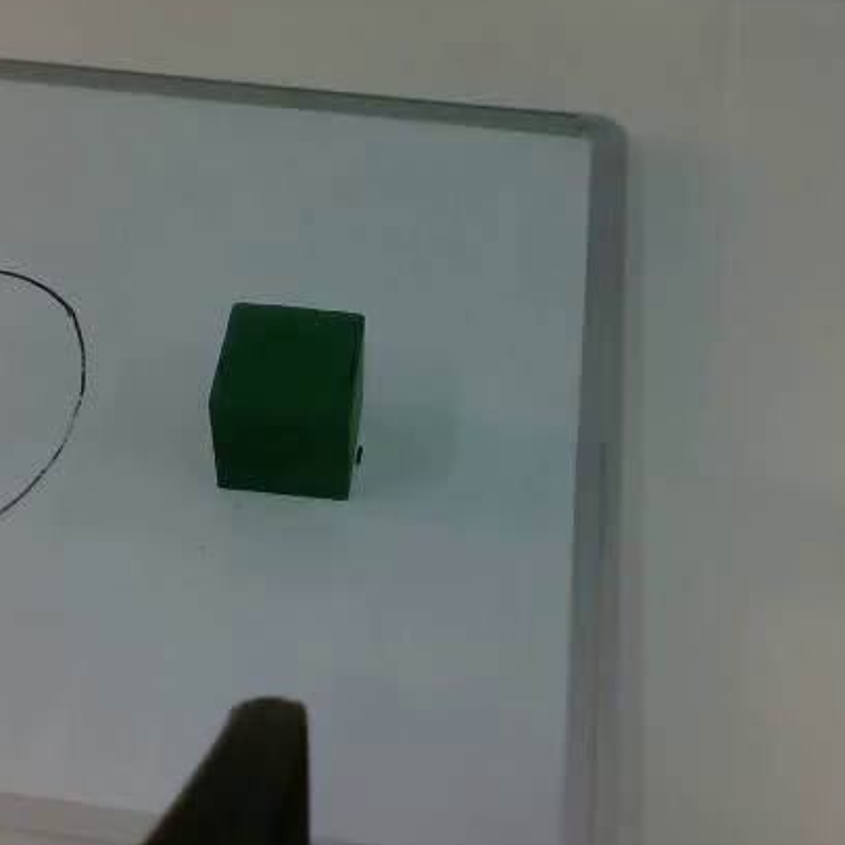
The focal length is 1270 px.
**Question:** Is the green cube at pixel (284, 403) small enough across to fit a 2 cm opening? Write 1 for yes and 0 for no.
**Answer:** 0

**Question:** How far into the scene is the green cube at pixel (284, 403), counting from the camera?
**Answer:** Maybe 431 mm.

